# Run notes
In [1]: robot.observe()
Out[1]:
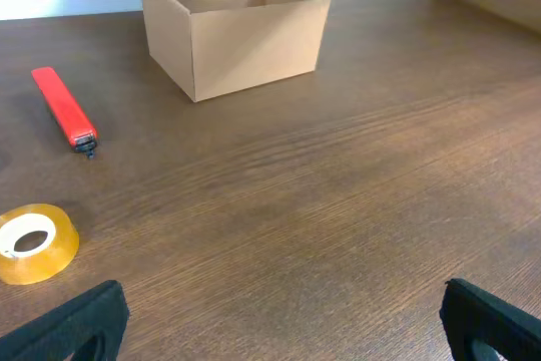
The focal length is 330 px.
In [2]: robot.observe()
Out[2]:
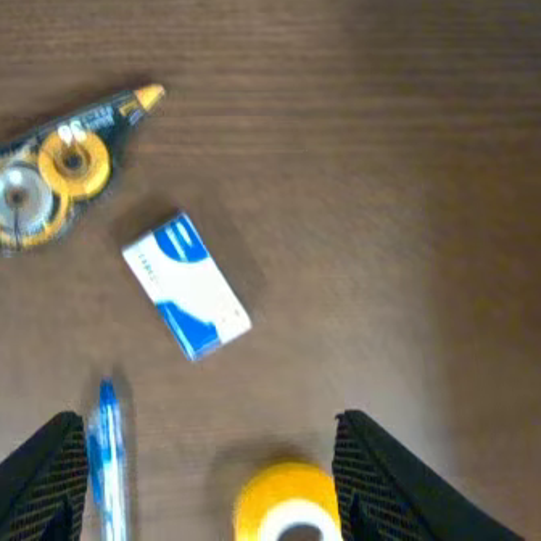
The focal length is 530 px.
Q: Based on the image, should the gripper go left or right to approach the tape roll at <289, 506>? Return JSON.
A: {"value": "right"}
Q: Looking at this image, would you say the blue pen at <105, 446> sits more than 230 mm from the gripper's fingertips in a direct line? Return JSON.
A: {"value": false}
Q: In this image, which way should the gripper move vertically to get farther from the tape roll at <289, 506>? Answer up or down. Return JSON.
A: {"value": "up"}
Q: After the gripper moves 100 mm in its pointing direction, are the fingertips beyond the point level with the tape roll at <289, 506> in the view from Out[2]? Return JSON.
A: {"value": true}
